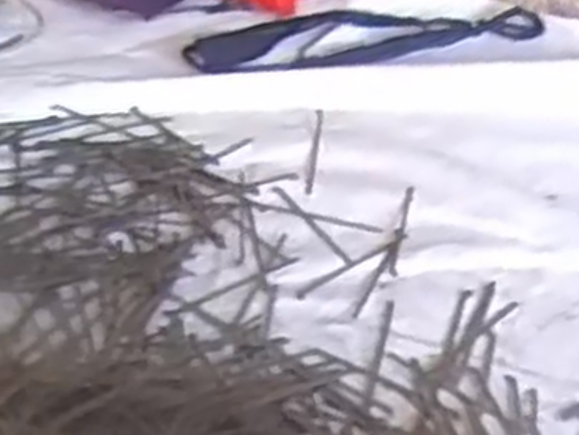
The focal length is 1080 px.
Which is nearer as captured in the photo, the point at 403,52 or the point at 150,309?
the point at 150,309

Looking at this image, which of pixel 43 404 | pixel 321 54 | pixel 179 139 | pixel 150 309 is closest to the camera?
pixel 43 404

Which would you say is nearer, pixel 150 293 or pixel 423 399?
pixel 423 399

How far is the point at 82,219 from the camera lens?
837 mm

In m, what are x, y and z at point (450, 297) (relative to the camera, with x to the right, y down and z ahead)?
(0.118, 0.058, 0.790)

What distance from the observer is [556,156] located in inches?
37.31

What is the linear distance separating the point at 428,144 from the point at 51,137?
0.318m

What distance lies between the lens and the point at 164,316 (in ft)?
2.516

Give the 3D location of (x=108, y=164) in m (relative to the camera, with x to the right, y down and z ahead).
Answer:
(-0.146, -0.042, 0.896)

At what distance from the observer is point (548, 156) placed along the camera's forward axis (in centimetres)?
94.9

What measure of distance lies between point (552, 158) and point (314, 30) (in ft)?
0.902

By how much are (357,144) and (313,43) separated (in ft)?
0.555

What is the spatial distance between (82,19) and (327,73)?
0.831ft

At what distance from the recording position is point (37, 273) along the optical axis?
0.793 meters

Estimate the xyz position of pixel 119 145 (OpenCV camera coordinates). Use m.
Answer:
(-0.140, -0.059, 0.919)

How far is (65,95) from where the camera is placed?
97.0 centimetres

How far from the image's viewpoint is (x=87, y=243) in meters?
0.816

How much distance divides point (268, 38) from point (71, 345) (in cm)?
43.4

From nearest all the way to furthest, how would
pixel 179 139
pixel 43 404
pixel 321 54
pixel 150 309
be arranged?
pixel 43 404, pixel 150 309, pixel 179 139, pixel 321 54

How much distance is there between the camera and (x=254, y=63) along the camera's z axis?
102.6 centimetres

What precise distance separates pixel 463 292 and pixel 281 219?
15.6cm

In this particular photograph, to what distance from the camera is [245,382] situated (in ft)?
2.316

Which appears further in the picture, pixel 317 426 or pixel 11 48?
pixel 11 48
